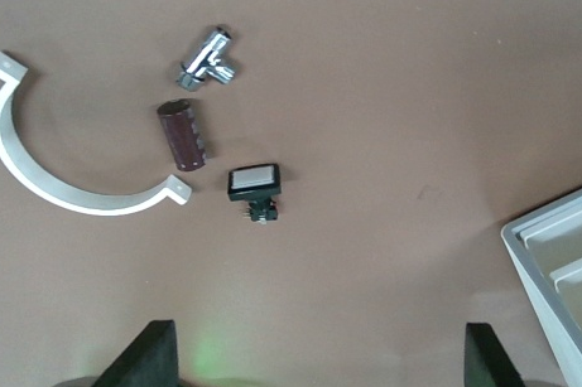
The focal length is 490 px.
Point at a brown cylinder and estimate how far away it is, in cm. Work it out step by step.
Position in the image: (183, 135)
Edge pixels: (172, 101), (193, 170)
Size in the image = √((193 − 172)² + (170 − 101)²) = 72 px
True size ≈ 6.6 cm
Depth = focal length × true size / size in the image = 490 × 6.6 / 72 = 44.9 cm
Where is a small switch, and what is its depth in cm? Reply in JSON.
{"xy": [255, 189], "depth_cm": 46.7}
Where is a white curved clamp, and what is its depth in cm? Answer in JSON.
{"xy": [47, 184], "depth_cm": 45.8}
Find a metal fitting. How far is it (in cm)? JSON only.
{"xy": [212, 58], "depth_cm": 40.7}
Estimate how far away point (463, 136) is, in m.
0.50
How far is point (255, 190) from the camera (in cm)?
46.8
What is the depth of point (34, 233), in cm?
50.2
